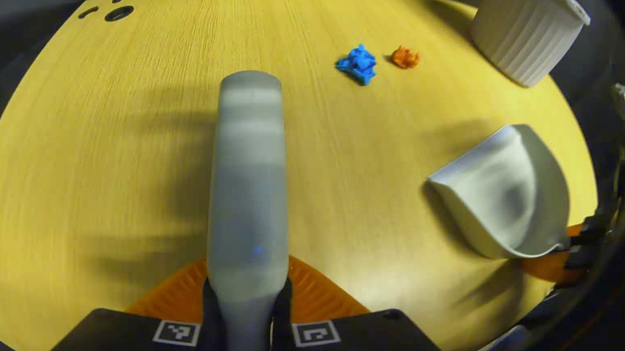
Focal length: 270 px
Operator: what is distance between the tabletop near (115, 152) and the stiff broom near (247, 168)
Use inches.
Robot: Approximately 6.3 inches.
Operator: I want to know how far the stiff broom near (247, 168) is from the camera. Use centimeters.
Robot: Around 12.2 centimeters.
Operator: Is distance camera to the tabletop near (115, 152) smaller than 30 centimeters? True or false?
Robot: True.
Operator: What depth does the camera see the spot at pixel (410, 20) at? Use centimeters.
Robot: 36.2 centimeters.
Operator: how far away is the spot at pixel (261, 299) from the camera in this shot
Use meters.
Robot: About 0.103 meters.
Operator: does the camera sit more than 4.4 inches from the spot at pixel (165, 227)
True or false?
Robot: True.
